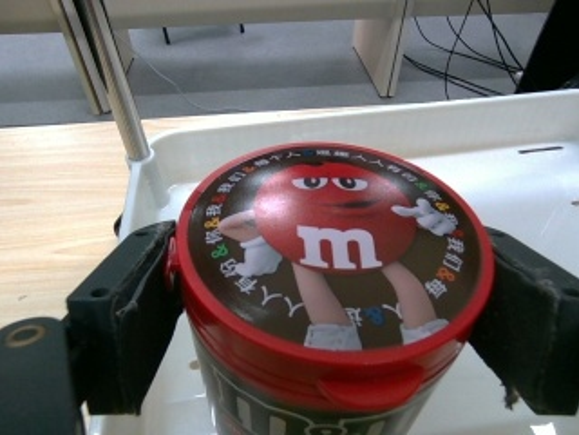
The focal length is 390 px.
<question>To pick up the red lid, how wide is it across?</question>
<answer>Around 5.6 centimetres.</answer>
